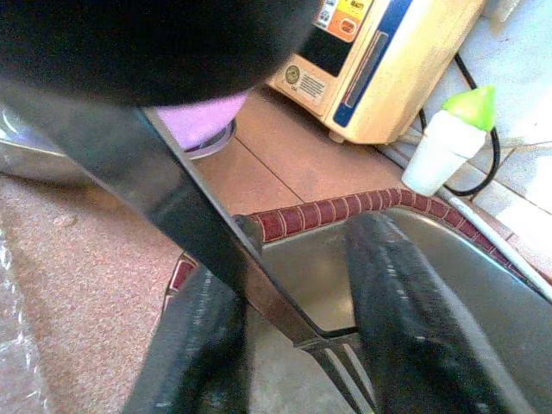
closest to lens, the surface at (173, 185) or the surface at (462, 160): The surface at (173, 185)
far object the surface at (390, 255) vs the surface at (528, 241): The surface at (528, 241)
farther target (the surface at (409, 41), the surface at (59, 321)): The surface at (409, 41)
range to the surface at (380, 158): 41.3 cm
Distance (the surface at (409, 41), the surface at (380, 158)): 14.4 cm
